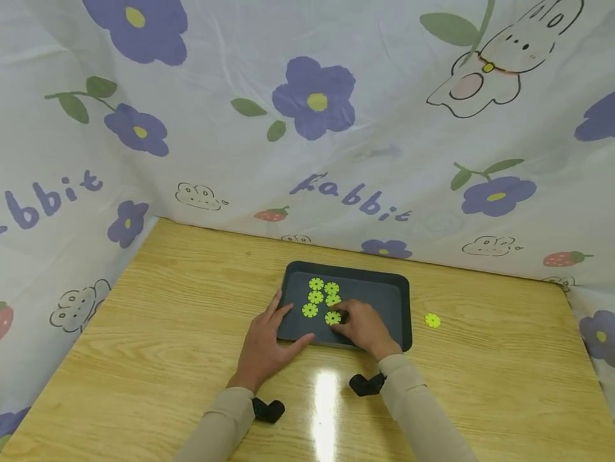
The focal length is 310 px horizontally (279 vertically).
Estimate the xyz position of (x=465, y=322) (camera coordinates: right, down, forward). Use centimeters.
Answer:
(33.8, 21.7, 64.6)

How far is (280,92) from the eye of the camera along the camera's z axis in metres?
0.42

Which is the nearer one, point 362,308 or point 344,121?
point 344,121

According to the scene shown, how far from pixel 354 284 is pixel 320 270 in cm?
8.3

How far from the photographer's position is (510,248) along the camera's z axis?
0.62m

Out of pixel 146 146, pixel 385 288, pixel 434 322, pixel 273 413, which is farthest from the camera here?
pixel 385 288

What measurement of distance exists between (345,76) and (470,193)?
0.989 ft

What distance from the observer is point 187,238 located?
0.76 meters

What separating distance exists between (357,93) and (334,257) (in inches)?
16.93

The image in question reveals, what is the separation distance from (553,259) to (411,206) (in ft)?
1.13

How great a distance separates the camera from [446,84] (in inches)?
14.65

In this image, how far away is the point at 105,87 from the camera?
477 mm

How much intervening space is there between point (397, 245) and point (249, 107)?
0.43m

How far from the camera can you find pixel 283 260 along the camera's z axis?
716 mm

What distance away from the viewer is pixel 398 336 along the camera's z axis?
0.61 m

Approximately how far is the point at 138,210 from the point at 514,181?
2.426 feet

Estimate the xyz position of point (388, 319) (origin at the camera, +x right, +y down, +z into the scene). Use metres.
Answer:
(0.170, 0.206, 0.645)

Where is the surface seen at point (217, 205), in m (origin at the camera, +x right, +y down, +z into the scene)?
(-0.188, -0.059, 0.675)

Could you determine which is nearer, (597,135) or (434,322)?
(597,135)

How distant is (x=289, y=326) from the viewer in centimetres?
61.3

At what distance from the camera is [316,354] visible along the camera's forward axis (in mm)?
590

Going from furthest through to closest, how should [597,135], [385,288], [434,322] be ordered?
[385,288]
[434,322]
[597,135]

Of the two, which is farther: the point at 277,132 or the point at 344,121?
the point at 277,132
